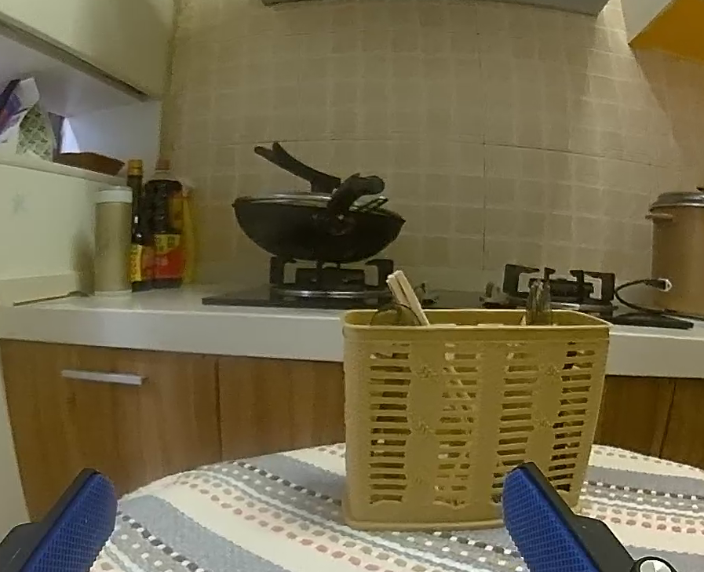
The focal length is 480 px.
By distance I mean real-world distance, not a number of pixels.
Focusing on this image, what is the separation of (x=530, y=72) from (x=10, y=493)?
4.716 feet

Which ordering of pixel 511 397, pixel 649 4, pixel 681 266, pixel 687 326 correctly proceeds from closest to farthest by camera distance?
pixel 511 397 < pixel 687 326 < pixel 681 266 < pixel 649 4

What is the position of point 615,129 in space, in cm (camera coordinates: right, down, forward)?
(67.5, -41.3, 106.1)

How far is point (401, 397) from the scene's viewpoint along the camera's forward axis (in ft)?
0.991

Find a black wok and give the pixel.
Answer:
(319,224)

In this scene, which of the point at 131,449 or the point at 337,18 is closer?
the point at 131,449

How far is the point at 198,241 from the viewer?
118.9 cm

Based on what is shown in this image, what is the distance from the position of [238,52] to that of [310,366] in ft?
3.124

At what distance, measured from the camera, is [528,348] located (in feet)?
0.977

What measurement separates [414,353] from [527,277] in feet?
2.097

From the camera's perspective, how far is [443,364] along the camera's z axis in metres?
0.298

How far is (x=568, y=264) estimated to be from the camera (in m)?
1.097

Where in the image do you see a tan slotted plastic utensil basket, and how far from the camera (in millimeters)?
[472,420], 303 millimeters

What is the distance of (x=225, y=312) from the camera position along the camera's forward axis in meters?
0.583

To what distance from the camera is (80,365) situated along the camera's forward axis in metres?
0.612

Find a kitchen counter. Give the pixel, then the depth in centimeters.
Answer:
(169,322), 57.9 centimeters

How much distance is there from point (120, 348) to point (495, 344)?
0.509m

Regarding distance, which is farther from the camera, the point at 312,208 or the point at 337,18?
the point at 337,18

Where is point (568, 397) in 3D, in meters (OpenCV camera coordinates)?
(0.151, 0.073, 0.304)

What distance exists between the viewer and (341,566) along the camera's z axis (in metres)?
0.267
